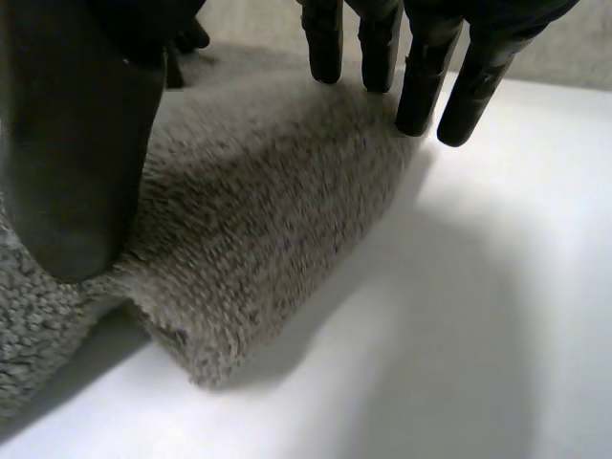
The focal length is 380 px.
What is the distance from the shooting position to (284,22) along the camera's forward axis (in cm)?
72.5

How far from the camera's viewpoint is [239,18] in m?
0.789

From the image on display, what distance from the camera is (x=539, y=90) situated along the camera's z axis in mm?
479

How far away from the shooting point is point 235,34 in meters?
0.815

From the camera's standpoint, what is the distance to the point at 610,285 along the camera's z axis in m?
0.205

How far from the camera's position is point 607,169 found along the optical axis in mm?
306

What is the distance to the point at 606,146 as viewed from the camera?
0.339 m

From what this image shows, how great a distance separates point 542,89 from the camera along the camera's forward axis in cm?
48.1

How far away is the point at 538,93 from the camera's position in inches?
18.40
